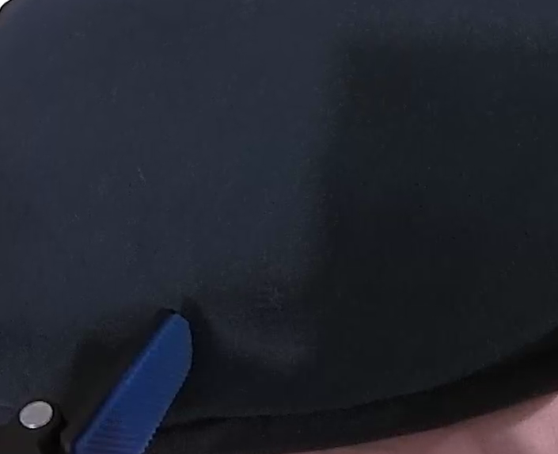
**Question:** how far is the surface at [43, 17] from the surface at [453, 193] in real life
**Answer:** 140 millimetres.

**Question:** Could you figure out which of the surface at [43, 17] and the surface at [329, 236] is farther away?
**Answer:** The surface at [43, 17].

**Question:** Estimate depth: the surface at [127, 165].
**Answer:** 124 millimetres.

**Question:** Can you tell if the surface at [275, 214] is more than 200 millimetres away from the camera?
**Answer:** Nope.

